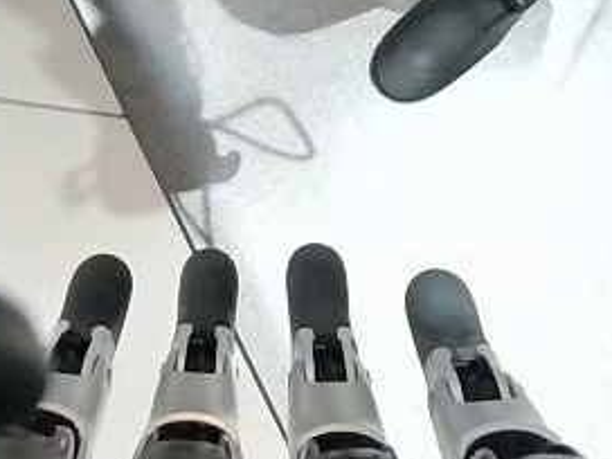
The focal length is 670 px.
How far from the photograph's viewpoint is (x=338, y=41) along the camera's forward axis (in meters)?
0.547

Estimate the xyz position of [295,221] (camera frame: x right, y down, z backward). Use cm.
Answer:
(-1.0, -0.6, -56.2)

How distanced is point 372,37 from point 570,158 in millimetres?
178

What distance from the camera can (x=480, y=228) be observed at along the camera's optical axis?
56.1 centimetres

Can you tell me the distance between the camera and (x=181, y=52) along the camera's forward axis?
21.61 inches

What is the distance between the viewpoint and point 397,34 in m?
0.513

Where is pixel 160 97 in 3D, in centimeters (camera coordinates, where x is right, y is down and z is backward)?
(-12.1, -10.9, -55.3)

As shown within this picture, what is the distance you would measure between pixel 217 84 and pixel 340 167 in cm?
12.2

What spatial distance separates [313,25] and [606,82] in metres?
0.221

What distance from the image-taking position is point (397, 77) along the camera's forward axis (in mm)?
520

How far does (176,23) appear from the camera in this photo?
547 millimetres

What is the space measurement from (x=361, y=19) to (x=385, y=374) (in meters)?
0.289

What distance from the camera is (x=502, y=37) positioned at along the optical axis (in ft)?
1.787

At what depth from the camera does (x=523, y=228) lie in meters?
0.560

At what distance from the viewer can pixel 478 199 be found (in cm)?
55.8

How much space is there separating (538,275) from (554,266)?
0.52 inches

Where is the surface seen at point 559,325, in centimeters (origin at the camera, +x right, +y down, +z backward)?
(20.0, 7.9, -56.8)
